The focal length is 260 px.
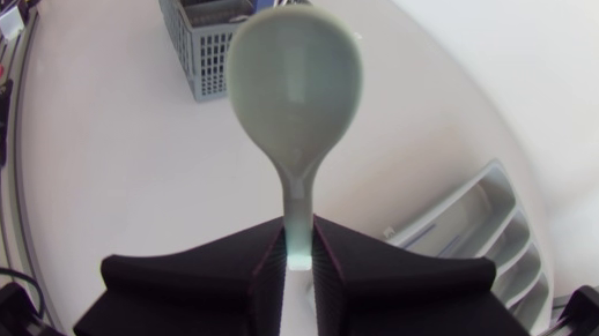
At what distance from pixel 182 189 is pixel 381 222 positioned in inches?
9.11

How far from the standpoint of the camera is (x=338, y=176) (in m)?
0.317

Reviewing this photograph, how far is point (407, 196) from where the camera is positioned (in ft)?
1.084

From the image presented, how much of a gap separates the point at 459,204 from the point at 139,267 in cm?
41.3

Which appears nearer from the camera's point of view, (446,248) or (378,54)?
(446,248)

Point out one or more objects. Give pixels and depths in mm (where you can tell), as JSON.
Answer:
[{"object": "pale green spoon", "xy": [294, 80]}, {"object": "organizer", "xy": [478, 226], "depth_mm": 334}]

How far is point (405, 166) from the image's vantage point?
1.153ft

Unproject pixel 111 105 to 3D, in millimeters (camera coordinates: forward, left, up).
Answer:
(274, 247, 78)

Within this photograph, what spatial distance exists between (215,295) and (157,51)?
40.1 cm

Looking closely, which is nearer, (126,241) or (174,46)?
(126,241)

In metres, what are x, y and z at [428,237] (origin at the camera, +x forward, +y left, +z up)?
(0.311, -0.170, -0.094)

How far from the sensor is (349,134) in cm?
34.9

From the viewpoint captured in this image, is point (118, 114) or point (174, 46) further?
point (174, 46)

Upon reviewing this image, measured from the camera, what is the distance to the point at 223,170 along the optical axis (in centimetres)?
28.3

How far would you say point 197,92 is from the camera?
0.287 metres

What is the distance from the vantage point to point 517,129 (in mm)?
492

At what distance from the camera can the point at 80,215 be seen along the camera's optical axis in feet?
0.697

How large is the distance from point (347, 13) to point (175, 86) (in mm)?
401
